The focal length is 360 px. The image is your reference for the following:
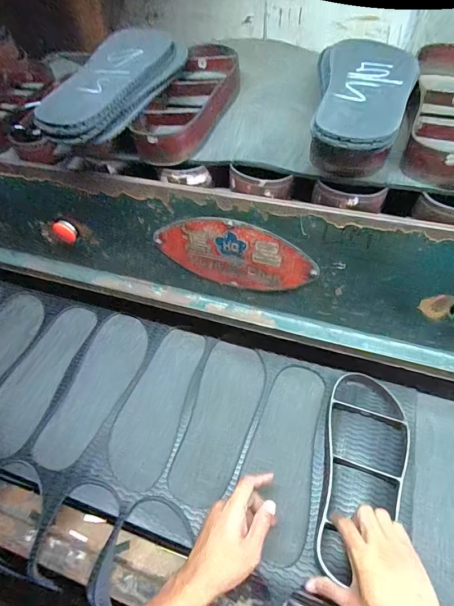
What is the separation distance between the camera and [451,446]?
1.761 ft

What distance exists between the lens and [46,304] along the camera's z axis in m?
0.738

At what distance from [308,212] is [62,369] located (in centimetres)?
50.8

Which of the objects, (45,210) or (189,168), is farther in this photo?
(45,210)

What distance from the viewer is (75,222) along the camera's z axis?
1.862 feet

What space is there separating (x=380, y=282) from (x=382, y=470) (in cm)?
26.9

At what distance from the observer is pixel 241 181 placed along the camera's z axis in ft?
1.387

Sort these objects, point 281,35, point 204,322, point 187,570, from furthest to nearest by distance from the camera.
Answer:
1. point 281,35
2. point 204,322
3. point 187,570

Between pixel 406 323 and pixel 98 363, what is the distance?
0.514m

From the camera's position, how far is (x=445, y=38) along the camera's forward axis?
1174 mm

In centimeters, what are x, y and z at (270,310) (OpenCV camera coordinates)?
(6.9, 1.3, 57.2)

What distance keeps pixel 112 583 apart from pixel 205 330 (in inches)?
15.54

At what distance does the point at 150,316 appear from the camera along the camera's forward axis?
0.698 metres

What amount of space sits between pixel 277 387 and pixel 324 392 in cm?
7.8

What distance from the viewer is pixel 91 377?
631 mm

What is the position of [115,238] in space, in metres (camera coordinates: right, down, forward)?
(-0.177, -0.103, 0.568)

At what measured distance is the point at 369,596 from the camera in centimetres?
37.6

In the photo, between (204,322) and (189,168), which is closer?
(189,168)

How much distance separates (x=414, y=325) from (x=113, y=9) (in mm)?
1613

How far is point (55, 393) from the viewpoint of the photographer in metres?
0.616

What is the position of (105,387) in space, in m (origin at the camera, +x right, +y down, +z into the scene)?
(-0.212, 0.148, 0.620)

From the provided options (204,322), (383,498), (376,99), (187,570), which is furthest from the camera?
(204,322)

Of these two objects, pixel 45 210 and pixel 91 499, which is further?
pixel 45 210
